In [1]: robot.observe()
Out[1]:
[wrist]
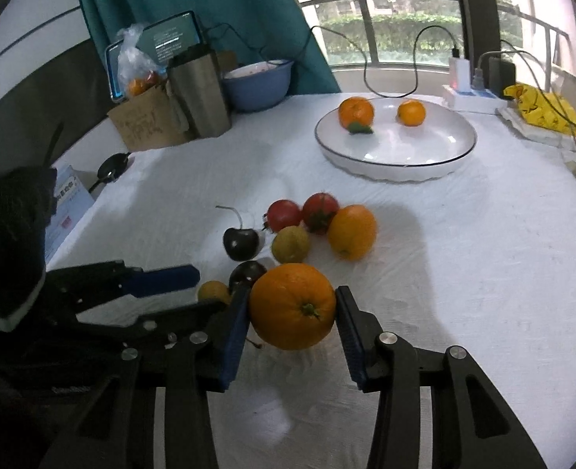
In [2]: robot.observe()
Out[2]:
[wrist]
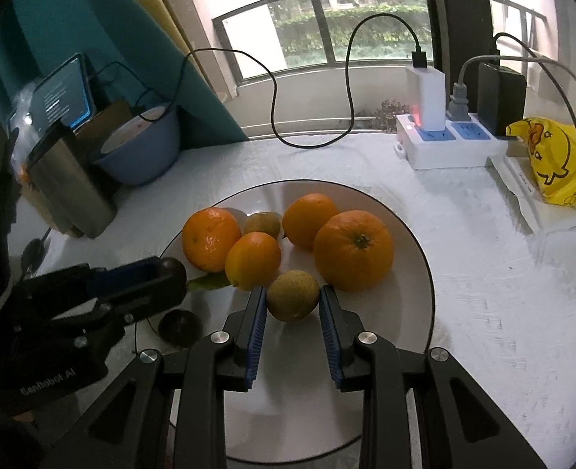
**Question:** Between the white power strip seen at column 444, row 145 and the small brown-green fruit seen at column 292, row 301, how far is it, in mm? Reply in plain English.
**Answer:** The small brown-green fruit seen at column 292, row 301 and the white power strip seen at column 444, row 145 are 180 mm apart.

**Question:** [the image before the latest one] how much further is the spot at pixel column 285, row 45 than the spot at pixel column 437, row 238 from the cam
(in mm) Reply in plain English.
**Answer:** From the viewpoint, the spot at pixel column 285, row 45 is farther than the spot at pixel column 437, row 238 by approximately 208 mm.

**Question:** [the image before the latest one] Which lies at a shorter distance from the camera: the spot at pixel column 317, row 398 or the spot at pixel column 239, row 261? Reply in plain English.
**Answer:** The nearer to the camera, of the spot at pixel column 317, row 398 and the spot at pixel column 239, row 261, is the spot at pixel column 317, row 398.

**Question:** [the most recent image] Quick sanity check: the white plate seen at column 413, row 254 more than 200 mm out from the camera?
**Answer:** No

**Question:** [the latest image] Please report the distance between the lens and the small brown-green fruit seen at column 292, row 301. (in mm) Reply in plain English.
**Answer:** The camera is separated from the small brown-green fruit seen at column 292, row 301 by 111 mm.

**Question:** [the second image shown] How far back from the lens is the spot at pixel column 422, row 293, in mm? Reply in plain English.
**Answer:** In camera coordinates, the spot at pixel column 422, row 293 has a depth of 99 mm.

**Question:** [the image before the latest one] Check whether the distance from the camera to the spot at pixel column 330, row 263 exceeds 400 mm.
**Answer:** No

